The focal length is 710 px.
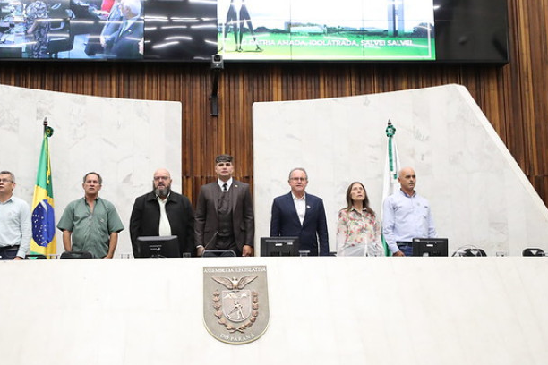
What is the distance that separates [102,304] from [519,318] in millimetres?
2702

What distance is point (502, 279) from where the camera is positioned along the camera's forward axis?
16.0 feet

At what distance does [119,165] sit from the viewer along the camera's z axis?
8419mm

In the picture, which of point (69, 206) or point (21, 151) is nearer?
point (69, 206)

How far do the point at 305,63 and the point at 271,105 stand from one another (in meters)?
0.93

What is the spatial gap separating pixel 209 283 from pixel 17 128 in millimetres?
4403

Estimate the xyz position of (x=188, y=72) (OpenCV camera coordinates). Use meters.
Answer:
(-1.13, -1.46, 9.32)

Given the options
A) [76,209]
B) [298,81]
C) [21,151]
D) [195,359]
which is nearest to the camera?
[195,359]

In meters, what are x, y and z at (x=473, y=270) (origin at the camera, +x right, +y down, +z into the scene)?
(1.34, 0.60, 4.87)

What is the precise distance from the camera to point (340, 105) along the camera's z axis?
867cm

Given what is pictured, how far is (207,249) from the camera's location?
18.7ft

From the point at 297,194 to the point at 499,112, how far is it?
16.4 ft

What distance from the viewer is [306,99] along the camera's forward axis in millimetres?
9207

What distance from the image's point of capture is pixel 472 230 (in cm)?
811

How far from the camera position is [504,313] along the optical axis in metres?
4.72

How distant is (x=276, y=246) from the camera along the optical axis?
488cm

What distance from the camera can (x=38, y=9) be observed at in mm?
8835

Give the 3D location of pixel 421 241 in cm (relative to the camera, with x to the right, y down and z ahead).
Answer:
(105, 42, 514)

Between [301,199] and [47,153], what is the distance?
324 cm

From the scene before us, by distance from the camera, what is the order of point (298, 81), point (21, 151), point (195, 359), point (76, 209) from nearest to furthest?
point (195, 359)
point (76, 209)
point (21, 151)
point (298, 81)

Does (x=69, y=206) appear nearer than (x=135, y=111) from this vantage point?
Yes

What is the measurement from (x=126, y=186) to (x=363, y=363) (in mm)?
4823
